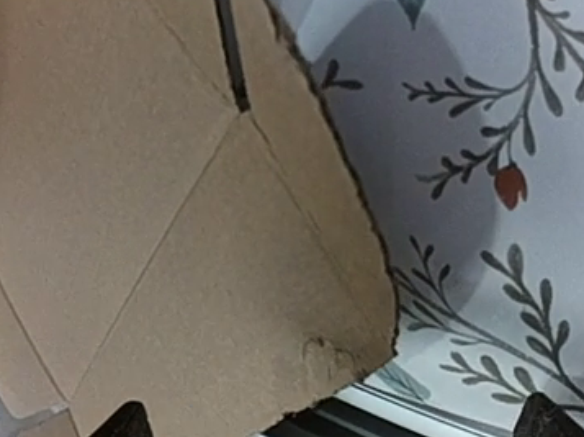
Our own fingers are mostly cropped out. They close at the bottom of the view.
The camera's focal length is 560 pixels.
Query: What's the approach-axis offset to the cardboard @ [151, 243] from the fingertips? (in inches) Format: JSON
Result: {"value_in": 2.9}
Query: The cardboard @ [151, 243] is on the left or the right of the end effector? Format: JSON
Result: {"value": "left"}
